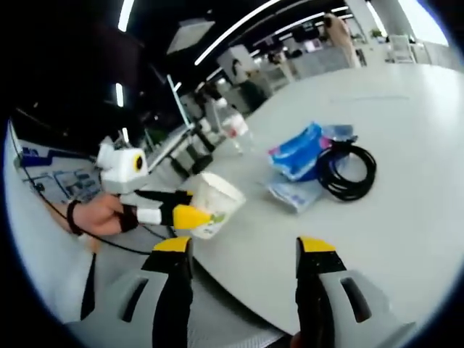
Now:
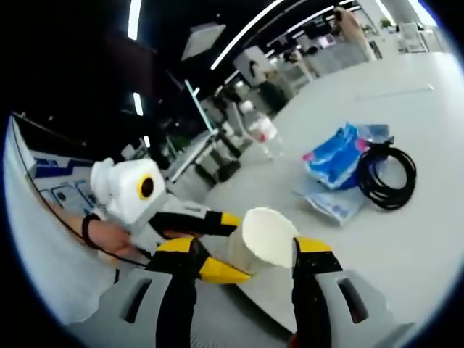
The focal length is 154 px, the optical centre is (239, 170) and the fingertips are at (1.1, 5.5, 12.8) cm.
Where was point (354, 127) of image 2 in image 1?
[319, 127]
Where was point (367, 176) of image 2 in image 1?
[326, 170]
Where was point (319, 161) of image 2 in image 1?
[282, 155]
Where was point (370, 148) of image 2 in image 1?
[332, 146]
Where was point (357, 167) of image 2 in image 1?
[317, 162]
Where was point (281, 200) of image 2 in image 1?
[247, 190]
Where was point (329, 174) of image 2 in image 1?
[291, 167]
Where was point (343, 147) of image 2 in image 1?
[306, 144]
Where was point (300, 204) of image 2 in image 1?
[264, 194]
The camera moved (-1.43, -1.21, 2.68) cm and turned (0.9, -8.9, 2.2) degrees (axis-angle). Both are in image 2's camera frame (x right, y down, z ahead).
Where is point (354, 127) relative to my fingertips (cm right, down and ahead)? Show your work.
In image 1: (319, 127)
Lens distortion: too large to triangulate
Depth by eye ≈ 20.9 cm
Right of the camera ≈ 20.3 cm
Down from the camera ≈ -7.4 cm
Offset = (right, down, depth) - fingertips = (20.3, -7.4, 20.9) - (1.1, 5.5, 12.8) = (19.2, -12.9, 8.1) cm
Between the fingers? no
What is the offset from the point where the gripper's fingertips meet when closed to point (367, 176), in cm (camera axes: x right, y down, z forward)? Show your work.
In image 1: (326, 170)
Lens distortion: too large to triangulate
Depth by eye ≈ 16.2 cm
Right of the camera ≈ 18.1 cm
Down from the camera ≈ 0.9 cm
Offset = (right, down, depth) - fingertips = (18.1, 0.9, 16.2) - (1.1, 5.5, 12.8) = (17.0, -4.6, 3.4) cm
Between the fingers? no
